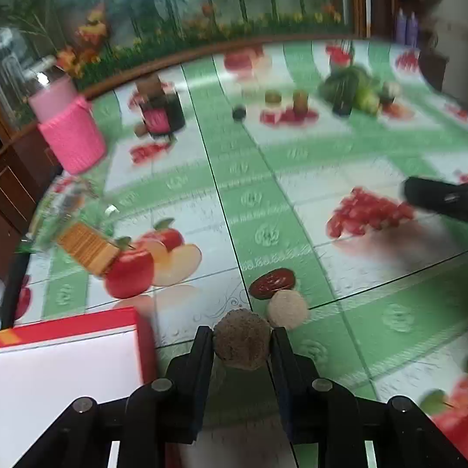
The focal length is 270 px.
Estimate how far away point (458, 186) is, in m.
0.102
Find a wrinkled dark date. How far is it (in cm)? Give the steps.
Location: (277, 279)
Endpoints: (250, 293), (294, 274)
Apparent size = √((294 − 250)² + (293 − 274)²) = 48 px
True size ≈ 3.3 cm
Distance = focal length × true size / apparent size = 270 × 3.3 / 48 = 18.6 cm
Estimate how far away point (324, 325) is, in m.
0.167
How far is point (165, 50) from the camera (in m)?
0.839
